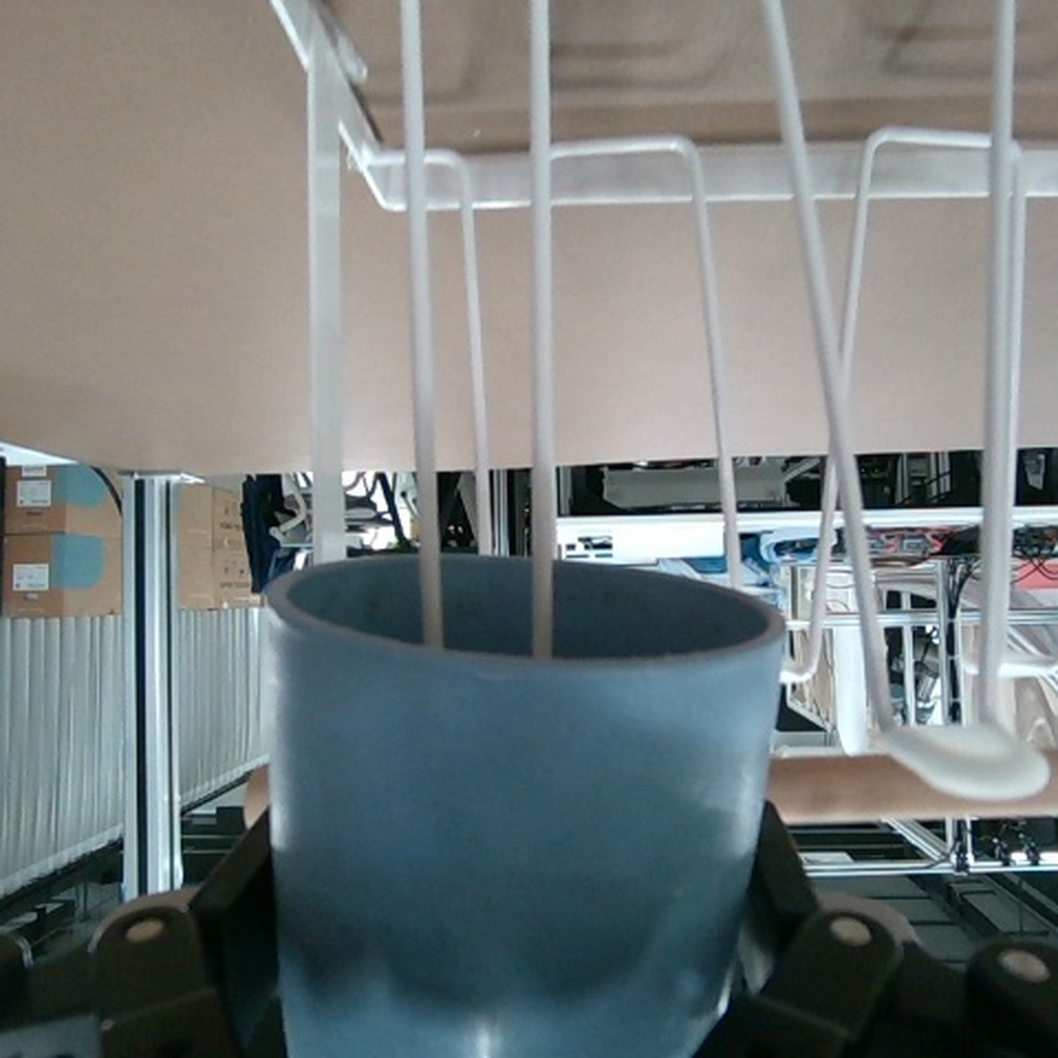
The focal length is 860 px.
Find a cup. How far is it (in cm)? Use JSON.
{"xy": [525, 818], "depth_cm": 9.6}
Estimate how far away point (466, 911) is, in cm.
9.9
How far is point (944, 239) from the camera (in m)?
0.324
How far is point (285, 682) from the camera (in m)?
0.107
